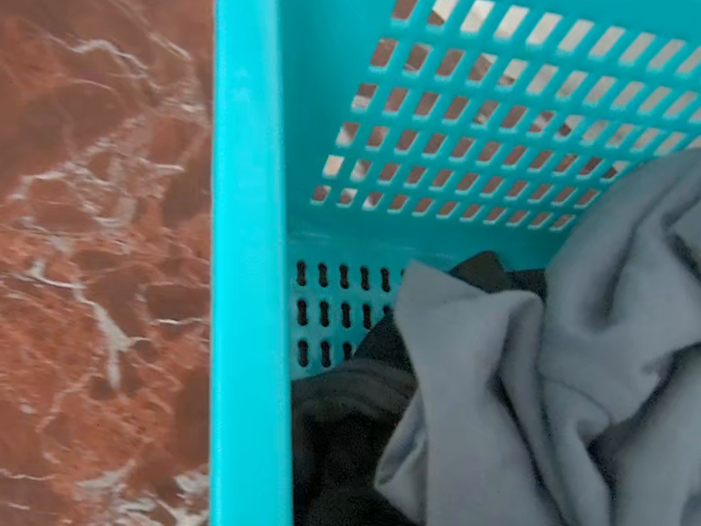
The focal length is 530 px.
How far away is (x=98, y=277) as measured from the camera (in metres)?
0.184

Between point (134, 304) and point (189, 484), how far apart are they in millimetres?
65

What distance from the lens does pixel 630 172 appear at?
0.204 m

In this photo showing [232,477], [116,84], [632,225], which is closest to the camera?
[232,477]

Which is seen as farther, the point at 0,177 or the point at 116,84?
the point at 116,84

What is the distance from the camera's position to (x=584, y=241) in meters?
0.182

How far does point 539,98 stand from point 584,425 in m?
0.090

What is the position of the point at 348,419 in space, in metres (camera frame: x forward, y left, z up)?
(0.164, 0.001, -0.047)

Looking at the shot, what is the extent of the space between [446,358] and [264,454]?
0.242 feet

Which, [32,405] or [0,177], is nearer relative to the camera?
[32,405]

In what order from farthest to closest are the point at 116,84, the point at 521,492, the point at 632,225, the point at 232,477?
1. the point at 116,84
2. the point at 632,225
3. the point at 521,492
4. the point at 232,477

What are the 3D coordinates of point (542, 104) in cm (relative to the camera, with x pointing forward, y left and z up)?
(18.2, -5.5, 4.2)

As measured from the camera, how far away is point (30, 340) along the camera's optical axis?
0.548 ft

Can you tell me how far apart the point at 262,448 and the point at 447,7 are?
129mm

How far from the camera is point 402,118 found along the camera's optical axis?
0.176m

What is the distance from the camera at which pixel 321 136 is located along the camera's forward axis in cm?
17.5

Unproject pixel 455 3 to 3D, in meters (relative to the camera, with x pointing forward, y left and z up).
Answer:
(0.164, -0.026, 0.064)

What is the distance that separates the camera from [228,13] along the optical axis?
10.8 cm

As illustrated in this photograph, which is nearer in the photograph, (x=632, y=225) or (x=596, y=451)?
(x=596, y=451)

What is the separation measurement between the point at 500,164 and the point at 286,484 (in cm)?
14.4

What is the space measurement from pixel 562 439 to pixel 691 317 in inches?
2.05

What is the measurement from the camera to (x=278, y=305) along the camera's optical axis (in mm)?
91

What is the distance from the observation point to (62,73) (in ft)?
0.678
